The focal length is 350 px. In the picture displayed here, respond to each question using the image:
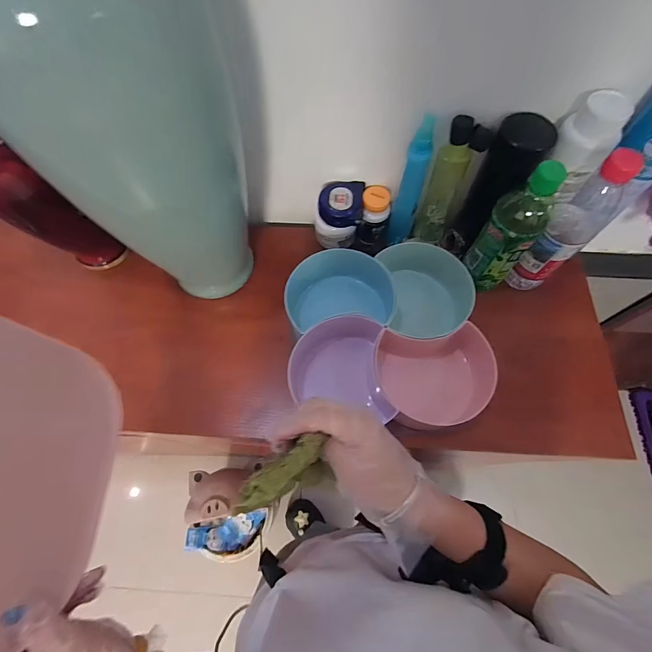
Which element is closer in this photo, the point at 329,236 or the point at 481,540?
the point at 481,540

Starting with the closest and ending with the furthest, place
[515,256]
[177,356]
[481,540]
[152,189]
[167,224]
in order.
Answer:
[481,540] → [152,189] → [167,224] → [515,256] → [177,356]

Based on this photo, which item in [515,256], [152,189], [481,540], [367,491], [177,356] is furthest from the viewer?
[177,356]

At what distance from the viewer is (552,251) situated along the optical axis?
459mm

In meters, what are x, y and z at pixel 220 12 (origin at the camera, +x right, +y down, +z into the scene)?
(-0.086, -0.256, 0.286)

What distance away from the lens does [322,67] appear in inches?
18.39

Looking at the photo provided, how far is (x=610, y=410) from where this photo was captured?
49.3cm

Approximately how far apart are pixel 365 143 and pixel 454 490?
4.217ft

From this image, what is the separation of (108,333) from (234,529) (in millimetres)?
780

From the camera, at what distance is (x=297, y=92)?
1.568 feet

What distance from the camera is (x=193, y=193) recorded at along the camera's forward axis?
1.305 feet

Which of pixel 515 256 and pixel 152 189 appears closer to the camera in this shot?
pixel 152 189

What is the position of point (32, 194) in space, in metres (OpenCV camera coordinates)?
(-0.367, -0.165, 0.438)

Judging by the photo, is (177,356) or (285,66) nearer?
(285,66)

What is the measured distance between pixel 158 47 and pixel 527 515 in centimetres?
162.5

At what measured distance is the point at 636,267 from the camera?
2.480 ft

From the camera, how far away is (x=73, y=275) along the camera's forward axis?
58.5 centimetres

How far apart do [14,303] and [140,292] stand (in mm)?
181

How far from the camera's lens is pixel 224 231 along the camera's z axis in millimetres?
457

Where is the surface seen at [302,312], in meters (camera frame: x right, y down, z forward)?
(-0.036, -0.021, 0.532)

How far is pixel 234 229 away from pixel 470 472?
4.297 feet

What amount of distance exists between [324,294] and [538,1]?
44.0 cm

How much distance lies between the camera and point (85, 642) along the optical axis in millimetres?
279
